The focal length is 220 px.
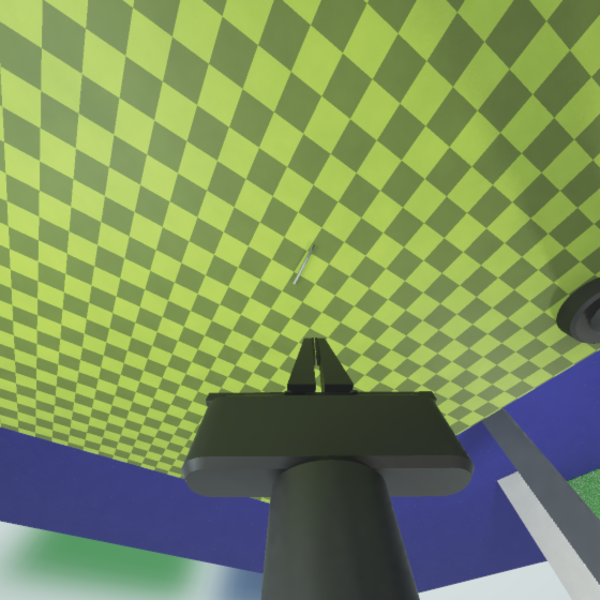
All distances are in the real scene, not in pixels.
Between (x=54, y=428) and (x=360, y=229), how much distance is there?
659 mm

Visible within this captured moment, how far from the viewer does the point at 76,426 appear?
0.426 metres

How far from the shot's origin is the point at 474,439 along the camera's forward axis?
1501 millimetres

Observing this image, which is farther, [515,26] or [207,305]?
[207,305]

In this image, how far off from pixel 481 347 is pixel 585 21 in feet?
1.017

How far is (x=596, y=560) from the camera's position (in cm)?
84.4

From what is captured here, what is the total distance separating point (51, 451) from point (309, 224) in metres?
2.730

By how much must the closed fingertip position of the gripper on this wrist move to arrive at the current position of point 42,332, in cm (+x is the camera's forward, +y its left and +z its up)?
(14.5, 37.8, -1.5)

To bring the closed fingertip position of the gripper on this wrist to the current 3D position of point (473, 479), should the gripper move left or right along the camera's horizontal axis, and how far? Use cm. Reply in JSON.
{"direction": "right", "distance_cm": 135.7}

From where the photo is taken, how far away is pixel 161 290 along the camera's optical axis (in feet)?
0.914

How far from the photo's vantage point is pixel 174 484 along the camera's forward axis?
1.931 m

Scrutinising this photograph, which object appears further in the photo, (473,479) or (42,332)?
(473,479)

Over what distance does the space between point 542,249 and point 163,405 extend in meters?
0.576

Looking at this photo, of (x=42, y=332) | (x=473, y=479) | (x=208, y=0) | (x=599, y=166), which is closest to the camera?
(x=208, y=0)

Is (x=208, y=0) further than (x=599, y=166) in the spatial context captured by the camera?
No

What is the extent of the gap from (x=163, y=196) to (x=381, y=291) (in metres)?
0.262

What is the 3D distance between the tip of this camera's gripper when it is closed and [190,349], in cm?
23.4

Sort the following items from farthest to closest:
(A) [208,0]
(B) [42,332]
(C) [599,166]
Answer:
(B) [42,332]
(C) [599,166]
(A) [208,0]

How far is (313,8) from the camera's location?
0.162 metres

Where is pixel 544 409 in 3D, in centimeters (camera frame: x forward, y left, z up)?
(133.6, -147.2, -66.0)

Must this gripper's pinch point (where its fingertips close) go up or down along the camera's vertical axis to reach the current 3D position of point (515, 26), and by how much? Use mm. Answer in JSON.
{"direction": "up", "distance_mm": 234}

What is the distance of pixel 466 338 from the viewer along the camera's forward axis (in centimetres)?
30.2

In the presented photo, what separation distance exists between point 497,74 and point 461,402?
0.409 meters

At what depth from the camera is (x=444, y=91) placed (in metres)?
0.182

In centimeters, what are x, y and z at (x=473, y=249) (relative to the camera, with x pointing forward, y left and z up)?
(24.4, -19.0, 5.6)

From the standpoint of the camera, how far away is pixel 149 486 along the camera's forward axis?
1962 millimetres

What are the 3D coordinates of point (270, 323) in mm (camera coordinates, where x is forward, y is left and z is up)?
(298, 40, -31)
